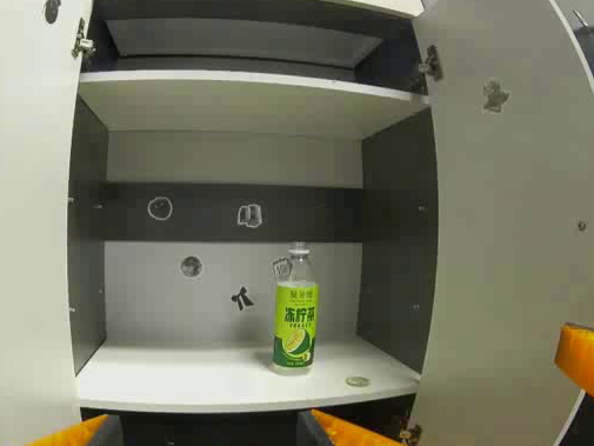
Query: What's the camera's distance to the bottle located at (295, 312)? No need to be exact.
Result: approximately 51 cm
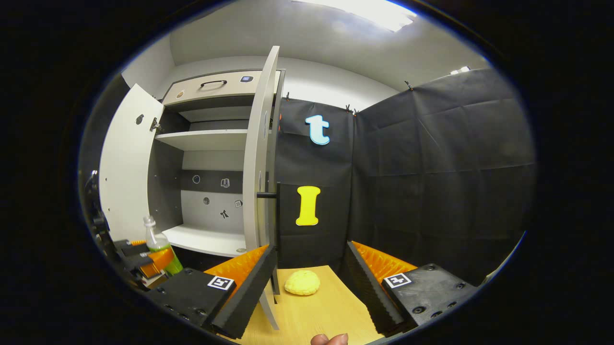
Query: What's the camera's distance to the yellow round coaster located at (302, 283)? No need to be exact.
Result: approximately 57 cm
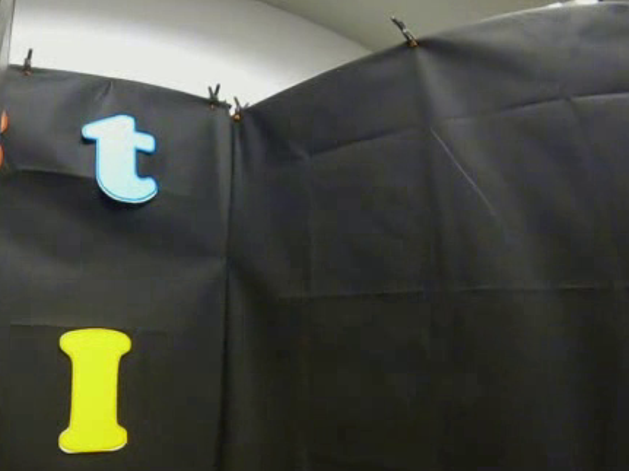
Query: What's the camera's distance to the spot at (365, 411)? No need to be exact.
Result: approximately 91 cm
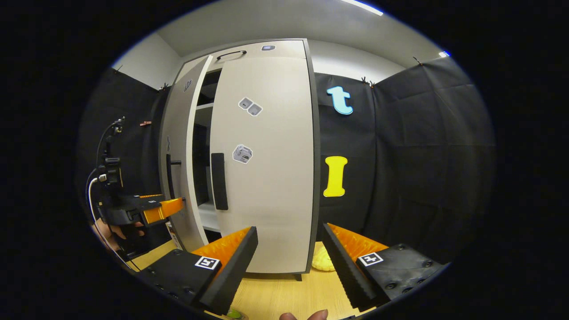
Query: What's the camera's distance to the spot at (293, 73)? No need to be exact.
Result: approximately 34 cm
